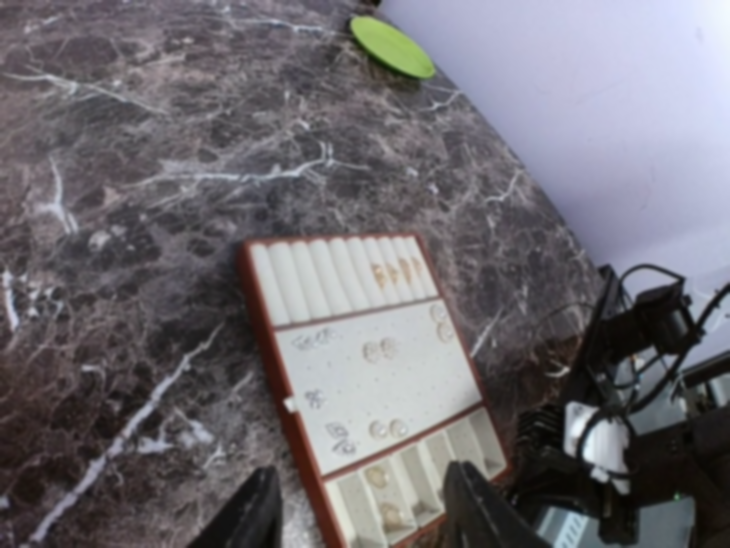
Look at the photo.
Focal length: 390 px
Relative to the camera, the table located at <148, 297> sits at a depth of 0.216 m.
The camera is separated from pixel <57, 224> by 0.200 m.
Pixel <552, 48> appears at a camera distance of 0.546 m.
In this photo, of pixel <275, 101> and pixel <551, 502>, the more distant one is pixel <275, 101>.
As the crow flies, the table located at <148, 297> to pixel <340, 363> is 0.125 m.
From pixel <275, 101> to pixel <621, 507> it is 0.452 m.
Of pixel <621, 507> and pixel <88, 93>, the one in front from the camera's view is pixel <621, 507>.
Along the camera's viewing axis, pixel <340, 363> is 0.236 m out.
